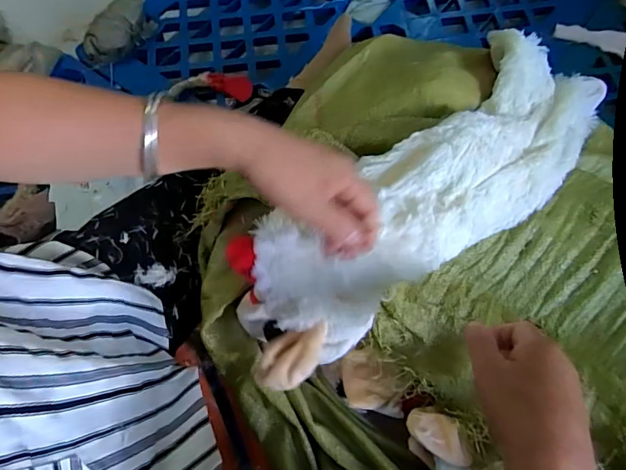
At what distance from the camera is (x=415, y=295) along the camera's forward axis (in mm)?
524

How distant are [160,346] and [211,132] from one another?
278 millimetres

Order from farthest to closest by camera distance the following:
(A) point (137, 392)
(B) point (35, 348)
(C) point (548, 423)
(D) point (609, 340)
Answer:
(D) point (609, 340), (A) point (137, 392), (B) point (35, 348), (C) point (548, 423)

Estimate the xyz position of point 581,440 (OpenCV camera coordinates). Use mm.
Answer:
(161, 123, 273)

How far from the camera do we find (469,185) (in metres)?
0.450

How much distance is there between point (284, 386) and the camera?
470mm

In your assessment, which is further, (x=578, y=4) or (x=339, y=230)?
(x=578, y=4)

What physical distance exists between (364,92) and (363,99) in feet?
0.044

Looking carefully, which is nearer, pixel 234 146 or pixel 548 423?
pixel 548 423

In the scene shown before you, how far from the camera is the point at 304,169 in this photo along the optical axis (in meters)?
0.339

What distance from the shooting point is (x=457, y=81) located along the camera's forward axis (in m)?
0.533

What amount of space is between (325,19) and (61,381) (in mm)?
1122

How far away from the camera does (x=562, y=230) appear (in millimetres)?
528

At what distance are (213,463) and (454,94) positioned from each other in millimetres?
468

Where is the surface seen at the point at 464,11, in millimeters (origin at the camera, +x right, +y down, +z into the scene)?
(411, -603, 1229)

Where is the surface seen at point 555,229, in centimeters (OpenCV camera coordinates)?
(28.3, -0.7, 52.9)

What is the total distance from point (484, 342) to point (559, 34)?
1.131 meters

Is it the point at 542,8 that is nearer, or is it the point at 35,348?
the point at 35,348

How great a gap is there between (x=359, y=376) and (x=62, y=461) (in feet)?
1.053

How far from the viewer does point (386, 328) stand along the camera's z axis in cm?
53.2

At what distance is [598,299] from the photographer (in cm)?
51.3

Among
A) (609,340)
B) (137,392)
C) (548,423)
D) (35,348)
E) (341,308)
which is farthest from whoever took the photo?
(609,340)

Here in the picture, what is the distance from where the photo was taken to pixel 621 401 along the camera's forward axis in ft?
1.384
